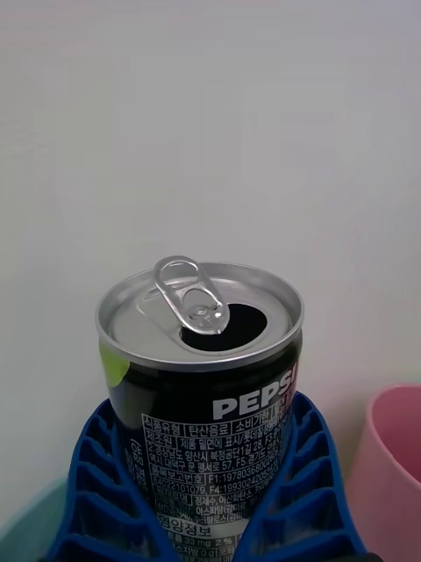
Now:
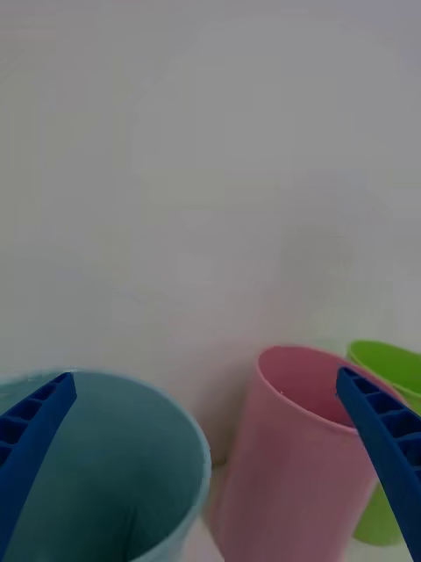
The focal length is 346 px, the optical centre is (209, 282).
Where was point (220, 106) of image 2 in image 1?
[309, 88]
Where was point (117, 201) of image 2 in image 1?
[184, 234]
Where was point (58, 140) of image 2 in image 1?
[105, 168]
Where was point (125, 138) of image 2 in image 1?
[188, 152]
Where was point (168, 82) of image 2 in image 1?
[238, 69]
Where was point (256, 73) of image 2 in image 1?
[358, 31]
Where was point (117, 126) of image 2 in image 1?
[177, 138]
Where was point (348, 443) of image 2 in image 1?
out of view
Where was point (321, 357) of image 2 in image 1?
out of view
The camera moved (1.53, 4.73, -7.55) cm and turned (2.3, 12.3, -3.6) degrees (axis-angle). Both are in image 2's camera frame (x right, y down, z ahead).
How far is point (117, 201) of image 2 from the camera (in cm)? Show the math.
In image 1: (184, 234)
Lens distortion: small
Without the rotation = (184, 234) rotated by (-2.3, -12.3, 3.6) degrees = (110, 243)
Parallax in y = 243 - 201 = 42 px
Pixels from centre = 243 - 282 = -39 px
Depth = (focal length * move down - pixels from centre * move ahead) / parallax = (346 * 4.73 - (-39) * (-7.55)) / 42 = (1636.58 - 294.45) / 42 = 1342.13 / 42 = 32.0 cm
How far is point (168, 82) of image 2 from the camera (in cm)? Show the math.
In image 1: (238, 69)
Lens distortion: small
Without the rotation = (238, 69) rotated by (-2.3, -12.3, 3.6) degrees = (176, 87)
Parallax in x = 176 - 168 = 8 px, too small to triangulate
Depth ~ 31.7 cm
